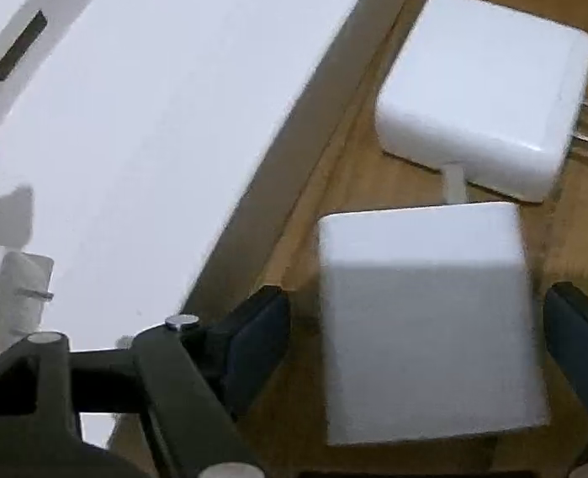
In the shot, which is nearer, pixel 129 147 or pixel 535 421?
pixel 535 421

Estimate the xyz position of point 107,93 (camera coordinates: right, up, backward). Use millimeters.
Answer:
(-69, 50, -218)

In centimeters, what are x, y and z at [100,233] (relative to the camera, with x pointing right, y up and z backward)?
(-5.2, 0.0, -16.3)

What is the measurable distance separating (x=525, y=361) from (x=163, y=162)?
0.343 feet

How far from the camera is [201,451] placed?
0.068m

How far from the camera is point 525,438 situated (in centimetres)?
15.8

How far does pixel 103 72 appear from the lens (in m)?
0.222

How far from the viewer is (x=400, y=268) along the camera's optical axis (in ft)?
0.501

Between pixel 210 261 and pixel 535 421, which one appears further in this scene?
pixel 210 261

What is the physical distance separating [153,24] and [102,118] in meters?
0.042

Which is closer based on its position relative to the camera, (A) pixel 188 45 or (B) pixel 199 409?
(B) pixel 199 409

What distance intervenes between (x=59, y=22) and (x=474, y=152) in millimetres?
167

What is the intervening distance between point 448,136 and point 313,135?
4.1cm

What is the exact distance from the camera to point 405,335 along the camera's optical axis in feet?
0.480

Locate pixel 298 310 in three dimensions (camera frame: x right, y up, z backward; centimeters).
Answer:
(0.1, -2.1, -18.2)

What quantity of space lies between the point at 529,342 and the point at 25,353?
0.109m

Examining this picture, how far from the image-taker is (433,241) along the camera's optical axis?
15.3 cm

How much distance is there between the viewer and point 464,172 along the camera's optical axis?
172 mm

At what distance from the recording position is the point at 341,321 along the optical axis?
15.1 cm

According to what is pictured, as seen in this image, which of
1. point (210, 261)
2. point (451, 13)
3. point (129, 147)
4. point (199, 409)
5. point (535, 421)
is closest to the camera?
point (199, 409)

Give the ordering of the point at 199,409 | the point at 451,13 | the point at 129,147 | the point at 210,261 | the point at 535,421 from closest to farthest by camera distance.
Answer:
the point at 199,409 < the point at 535,421 < the point at 210,261 < the point at 451,13 < the point at 129,147

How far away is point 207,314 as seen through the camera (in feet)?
0.529
